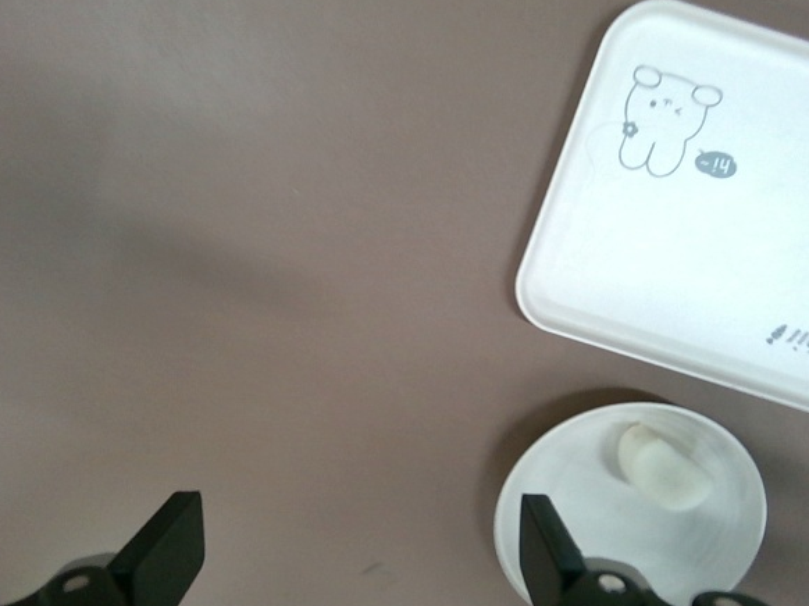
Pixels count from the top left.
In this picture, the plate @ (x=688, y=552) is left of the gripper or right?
right
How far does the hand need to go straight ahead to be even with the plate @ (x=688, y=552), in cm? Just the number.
25.5
